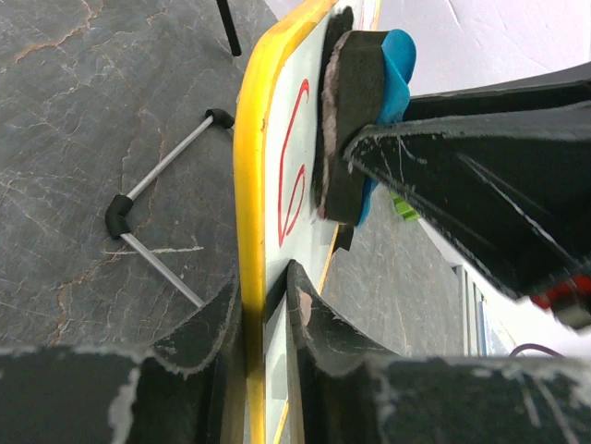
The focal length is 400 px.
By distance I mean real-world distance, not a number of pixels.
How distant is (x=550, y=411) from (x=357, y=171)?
121 mm

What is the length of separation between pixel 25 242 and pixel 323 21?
162mm

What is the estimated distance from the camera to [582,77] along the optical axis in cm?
13.3

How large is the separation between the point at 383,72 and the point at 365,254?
0.320m

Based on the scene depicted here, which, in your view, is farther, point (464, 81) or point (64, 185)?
point (464, 81)

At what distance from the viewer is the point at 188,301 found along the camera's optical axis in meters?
0.235

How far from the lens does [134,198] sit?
23.2cm

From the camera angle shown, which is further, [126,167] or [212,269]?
[212,269]

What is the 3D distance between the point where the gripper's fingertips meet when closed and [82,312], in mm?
102

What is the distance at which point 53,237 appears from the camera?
0.615 ft

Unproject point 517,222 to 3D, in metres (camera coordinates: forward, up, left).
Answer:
(0.137, 0.000, -0.074)

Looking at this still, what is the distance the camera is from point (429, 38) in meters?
0.495

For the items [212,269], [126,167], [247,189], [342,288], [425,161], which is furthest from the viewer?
[342,288]

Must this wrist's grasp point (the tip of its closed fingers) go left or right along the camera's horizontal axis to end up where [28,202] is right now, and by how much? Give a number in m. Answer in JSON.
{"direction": "left", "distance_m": 0.118}

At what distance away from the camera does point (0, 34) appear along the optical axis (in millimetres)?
205

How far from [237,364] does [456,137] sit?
0.311 ft

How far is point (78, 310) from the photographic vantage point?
18.4 cm

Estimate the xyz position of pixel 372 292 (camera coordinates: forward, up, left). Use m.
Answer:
(0.413, -0.072, -0.078)

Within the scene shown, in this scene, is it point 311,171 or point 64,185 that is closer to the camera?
point 311,171

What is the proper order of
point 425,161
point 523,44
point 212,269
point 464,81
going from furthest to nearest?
point 464,81 > point 523,44 > point 212,269 > point 425,161

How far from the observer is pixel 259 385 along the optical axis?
113mm

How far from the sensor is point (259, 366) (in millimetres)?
111

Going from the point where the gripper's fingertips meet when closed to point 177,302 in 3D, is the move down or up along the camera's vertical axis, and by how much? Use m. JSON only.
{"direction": "down", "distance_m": 0.028}

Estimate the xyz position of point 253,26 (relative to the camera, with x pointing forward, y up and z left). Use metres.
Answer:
(0.435, 0.215, 0.047)

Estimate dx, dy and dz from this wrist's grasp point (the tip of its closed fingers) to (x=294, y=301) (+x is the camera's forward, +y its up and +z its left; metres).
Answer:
(-0.043, -0.002, -0.011)

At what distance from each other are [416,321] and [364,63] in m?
0.397
